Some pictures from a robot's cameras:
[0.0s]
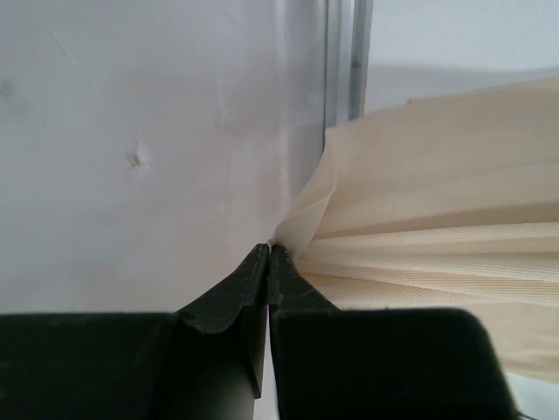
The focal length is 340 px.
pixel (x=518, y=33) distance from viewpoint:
19.6 cm.
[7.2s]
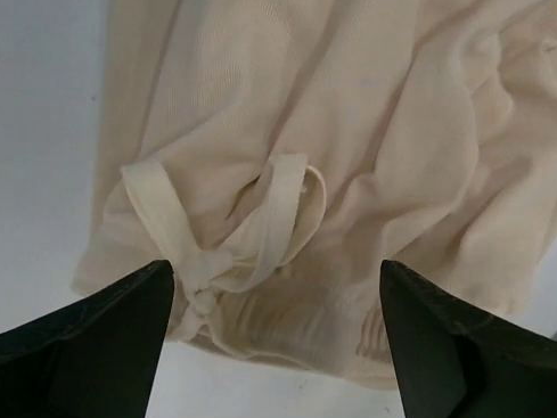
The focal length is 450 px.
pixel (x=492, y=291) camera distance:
17.7 cm.
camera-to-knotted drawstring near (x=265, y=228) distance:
16.7 cm.
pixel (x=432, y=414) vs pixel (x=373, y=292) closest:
Pixel (x=432, y=414).
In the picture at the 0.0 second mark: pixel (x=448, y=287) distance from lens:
22.9 cm.
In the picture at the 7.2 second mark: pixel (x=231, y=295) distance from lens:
17.9 cm.
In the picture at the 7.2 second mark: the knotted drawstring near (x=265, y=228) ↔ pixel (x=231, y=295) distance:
3.3 cm.
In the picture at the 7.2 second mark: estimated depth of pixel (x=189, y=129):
18.2 cm.
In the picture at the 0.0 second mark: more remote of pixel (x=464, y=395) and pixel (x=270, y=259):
Pixel (x=270, y=259).
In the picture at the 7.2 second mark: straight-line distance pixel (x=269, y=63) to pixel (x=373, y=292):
10.3 cm.
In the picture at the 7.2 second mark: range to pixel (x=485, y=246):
18.0 cm.
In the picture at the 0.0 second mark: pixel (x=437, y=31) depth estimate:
21.4 cm.
